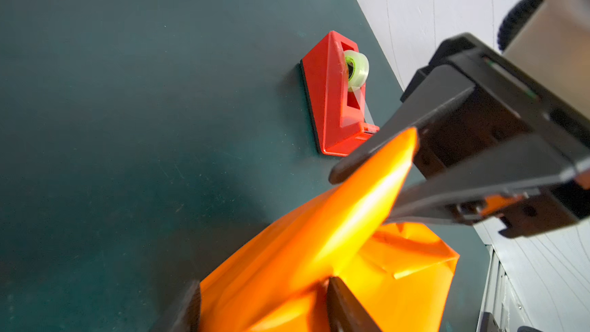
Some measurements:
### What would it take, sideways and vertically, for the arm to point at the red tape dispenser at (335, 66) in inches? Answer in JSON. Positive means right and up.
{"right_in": 3.8, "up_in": 2.4}

